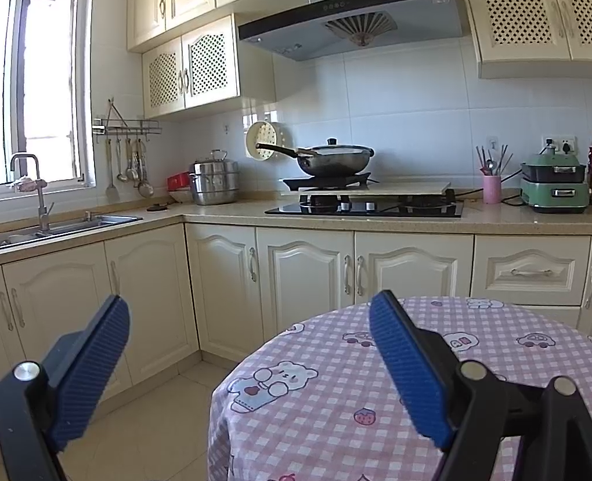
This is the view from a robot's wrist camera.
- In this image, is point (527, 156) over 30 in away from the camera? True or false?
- true
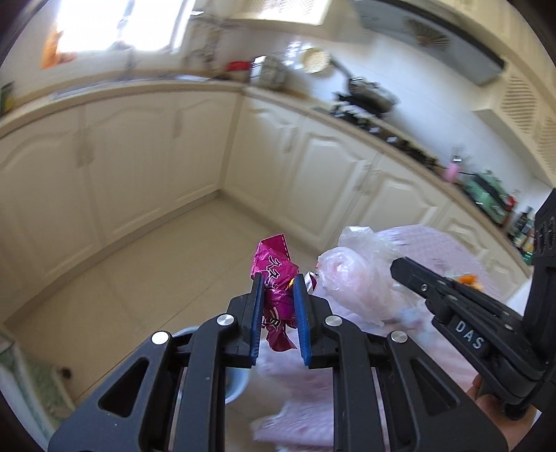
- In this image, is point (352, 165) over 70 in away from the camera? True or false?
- false
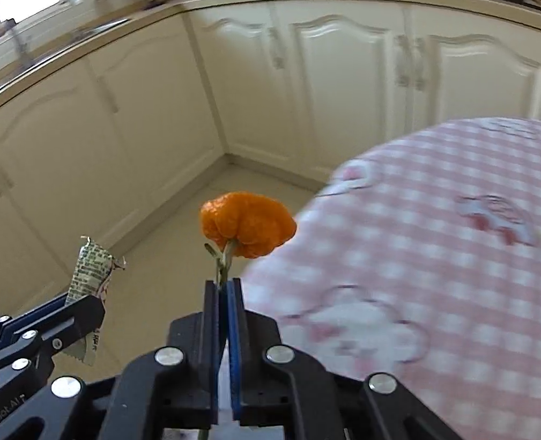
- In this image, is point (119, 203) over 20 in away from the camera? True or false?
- true
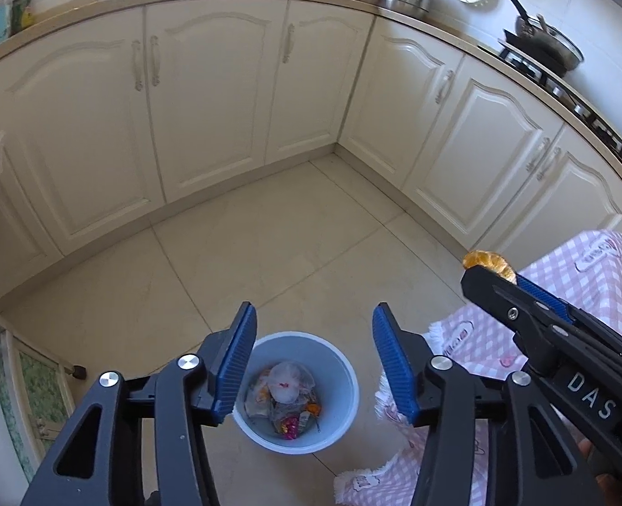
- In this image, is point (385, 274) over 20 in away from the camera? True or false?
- true
